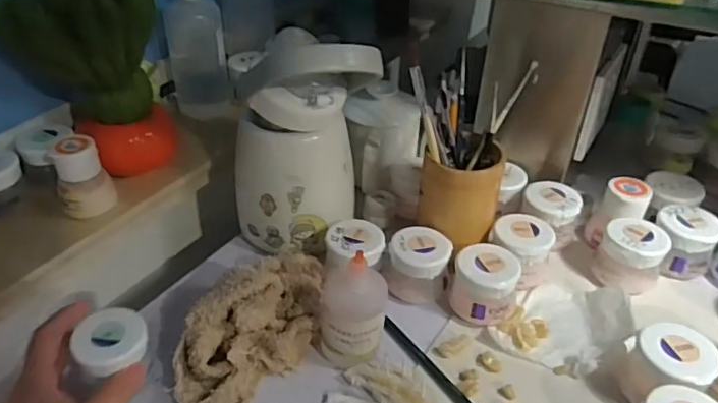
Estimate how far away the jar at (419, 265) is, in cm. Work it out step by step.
Edges: (419, 226), (419, 304)
True size ≈ 6.9 cm
Size in pixels = 304 - 226 = 78 px
Focal length ≈ 570 px
Distance = focal length × true size / size in pixels = 570 × 6.9 / 78 = 50.4 cm
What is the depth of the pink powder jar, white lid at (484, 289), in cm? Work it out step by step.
Edges: (484, 242), (484, 326)
True size ≈ 6.9 cm
Size in pixels = 326 - 242 = 84 px
Distance = focal length × true size / size in pixels = 570 × 6.9 / 84 = 46.8 cm
